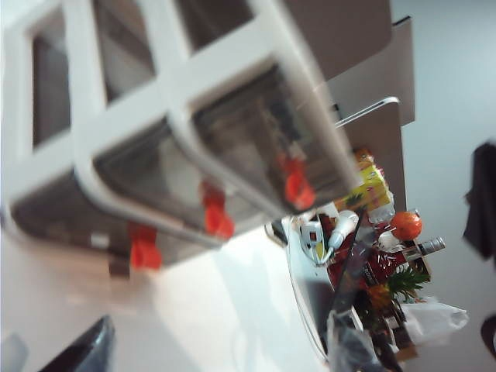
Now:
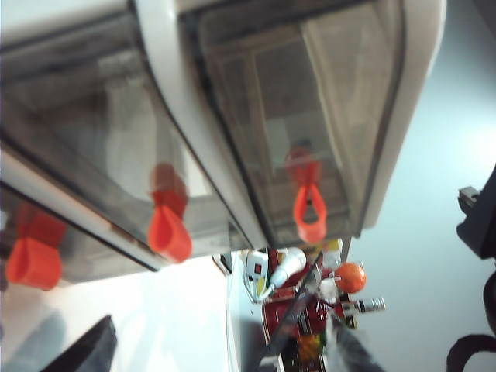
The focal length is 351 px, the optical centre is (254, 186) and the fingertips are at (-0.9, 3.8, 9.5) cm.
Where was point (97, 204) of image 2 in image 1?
[172, 214]
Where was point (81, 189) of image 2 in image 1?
[161, 208]
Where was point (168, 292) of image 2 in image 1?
[238, 266]
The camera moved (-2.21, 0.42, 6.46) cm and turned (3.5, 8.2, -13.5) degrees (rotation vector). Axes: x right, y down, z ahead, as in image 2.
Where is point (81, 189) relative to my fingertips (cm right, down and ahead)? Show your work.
Match in image 1: (161, 208)
Lens distortion: small, but the point shifts too little to triangulate reliably
Estimated depth ≈ 10.7 cm
Right of the camera = (x − centre x) × depth / focal length = (81 − 254) × 10.7 / 351 = -5.3 cm
Down from the camera = (y − centre y) × depth / focal length = (189 − 186) × 10.7 / 351 = 0.1 cm
From the fingertips = (right, down, depth) − fingertips = (-5.3, 0.1, 10.7) − (-0.9, 3.8, 9.5) = (-4.4, -3.7, 1.2) cm
Between the fingers? no
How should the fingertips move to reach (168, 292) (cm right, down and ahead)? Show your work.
Match in image 1: (238, 266)
Lens distortion: small
Corrected for the turn = (238, 266) rotated by (-3.5, -8.2, 13.5) degrees = (165, 278)
Shift in y = 278 − 292 = -14 px
Pixels from centre = 278 − 186 = 92 px
Depth = (focal length × move down − pixels from centre × move ahead) / shift = (351 × 0.42 − 92 × 6.46) / (-14) = (147.42 − 594.32) / (-14) = -446.9 / (-14) = 31.9 cm
Right of the camera = (x − centre x) × depth / focal length = (168 − 254) × 31.9 / 351 = -7.8 cm
Down from the camera = (y − centre y) × depth / focal length = (292 − 186) × 31.9 / 351 = 9.6 cm
From the fingertips = (right, down, depth) − fingertips = (-7.8, 9.6, 31.9) − (-0.9, 3.8, 9.5) = (-6.9, 5.8, 22.4) cm
Between the fingers? no
